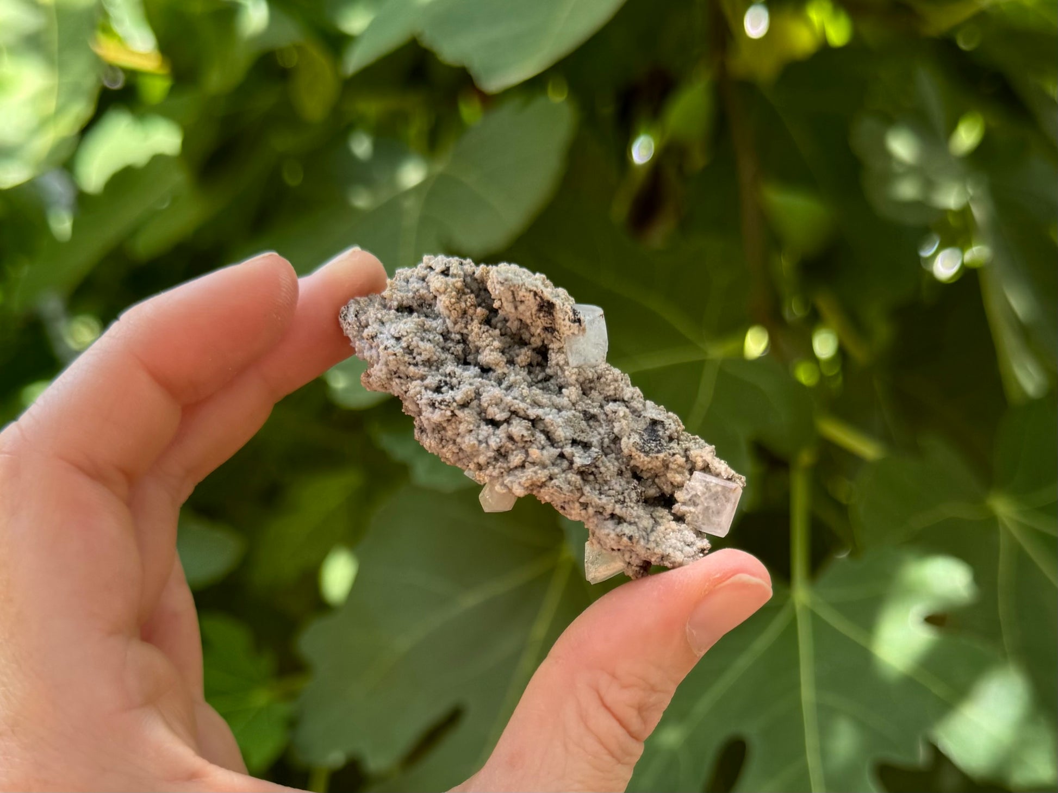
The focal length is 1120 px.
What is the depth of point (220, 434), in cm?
21.0
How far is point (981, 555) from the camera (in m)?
0.22
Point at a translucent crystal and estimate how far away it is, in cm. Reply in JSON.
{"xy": [710, 503], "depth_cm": 16.0}
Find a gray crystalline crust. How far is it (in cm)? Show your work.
Position in the image: (533, 405)
Edge pixels: (381, 294), (708, 541)
Size in pixels = √((708 − 381)² + (541 − 294)²) = 410 px
True size ≈ 6.0 cm
Distance from the camera = focal length × true size ÷ size in pixels = 1120 × 6.0 ÷ 410 = 16.4 cm
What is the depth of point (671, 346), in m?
0.22
